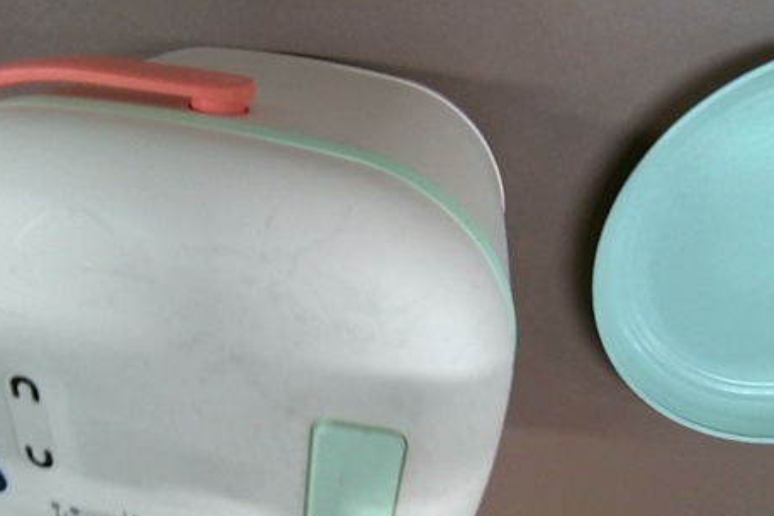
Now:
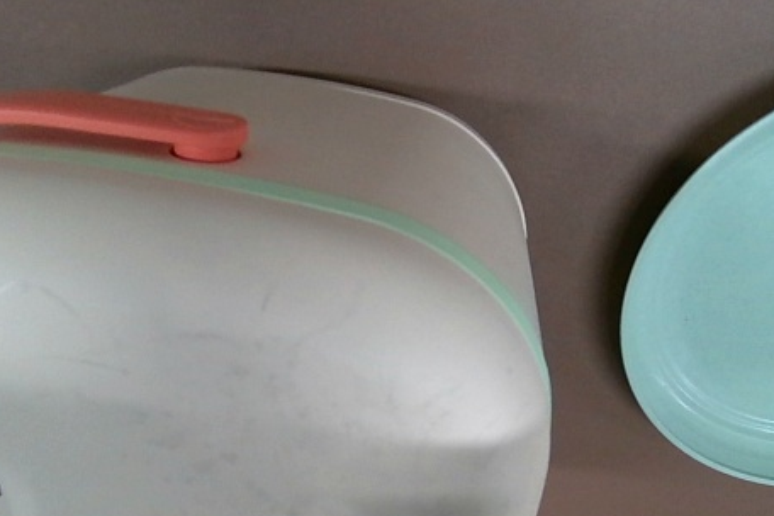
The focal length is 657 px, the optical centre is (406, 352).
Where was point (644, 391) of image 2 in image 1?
[617, 352]
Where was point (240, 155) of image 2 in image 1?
[247, 110]
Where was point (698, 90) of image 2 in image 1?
[659, 70]
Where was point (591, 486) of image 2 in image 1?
[571, 447]
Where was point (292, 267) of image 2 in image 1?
[292, 193]
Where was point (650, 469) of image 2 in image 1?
[626, 430]
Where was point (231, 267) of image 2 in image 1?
[241, 193]
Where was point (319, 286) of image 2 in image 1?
[314, 208]
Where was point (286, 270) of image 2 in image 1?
[286, 196]
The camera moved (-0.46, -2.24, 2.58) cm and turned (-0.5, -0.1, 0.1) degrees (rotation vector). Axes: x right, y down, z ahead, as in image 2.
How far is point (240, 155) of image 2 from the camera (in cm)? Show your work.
Match in image 1: (247, 110)
Lens distortion: small
Without the rotation = (247, 110) rotated by (0.5, 0.1, -0.1) degrees = (247, 104)
Parallax in y = 104 − 155 = -51 px
Pixels from centre = 104 − 352 = -248 px
Depth = (focal length × move down − pixels from centre × move ahead) / parallax = (657 × (-2.24) − (-248) × 2.58) / (-51) = (-1471.68 − (-639.84)) / (-51) = -831.84 / (-51) = 16.3 cm
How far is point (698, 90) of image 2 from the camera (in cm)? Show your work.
Match in image 1: (659, 70)
Lens distortion: small
Without the rotation = (659, 70) rotated by (0.5, 0.1, -0.1) degrees = (661, 63)
Parallax in x = 661 − 698 = -37 px
Pixels from centre = 661 − 406 = 255 px
Depth = (focal length × move right − pixels from centre × move ahead) / parallax = (657 × (-0.46) − 255 × 2.58) / (-37) = (-302.22 − 657.9) / (-37) = -960.12 / (-37) = 25.9 cm
